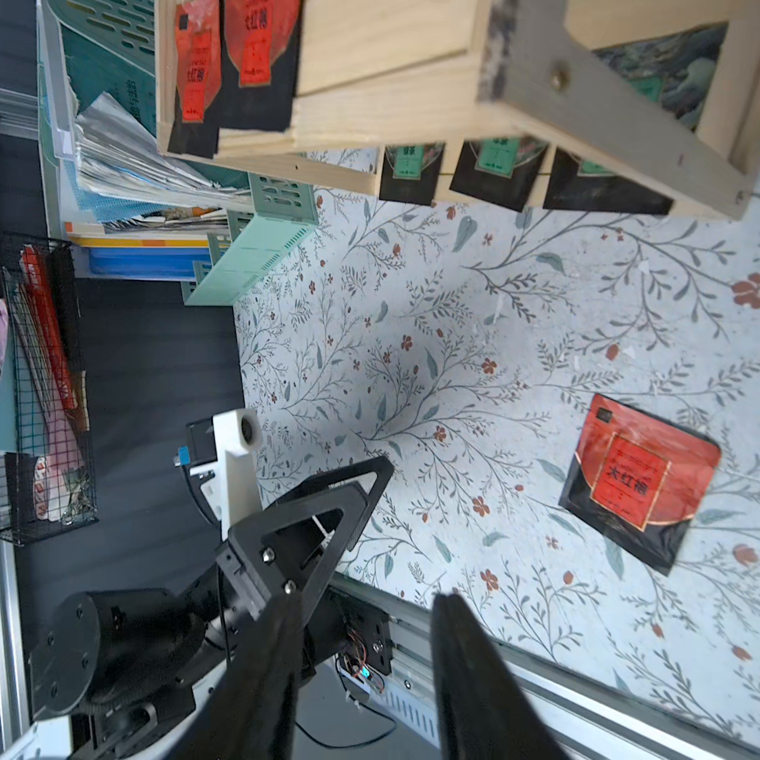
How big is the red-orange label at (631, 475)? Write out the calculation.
Real span ≈ 4.7 cm
Opposite edges: (615, 513), (643, 448)
Span in pixels = √((643 - 615)² + (513 - 448)²) = 71 px
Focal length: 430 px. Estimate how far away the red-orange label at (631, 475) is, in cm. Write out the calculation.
Distance from the camera = focal length × real span / span in pixels = 430 × 4.7 / 71 = 28.5 cm
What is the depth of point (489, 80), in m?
0.10
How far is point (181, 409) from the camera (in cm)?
77.5
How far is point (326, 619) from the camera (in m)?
0.57
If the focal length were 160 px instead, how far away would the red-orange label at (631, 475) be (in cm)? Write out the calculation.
Distance from the camera = focal length × real span / span in pixels = 160 × 4.7 / 71 = 10.6 cm
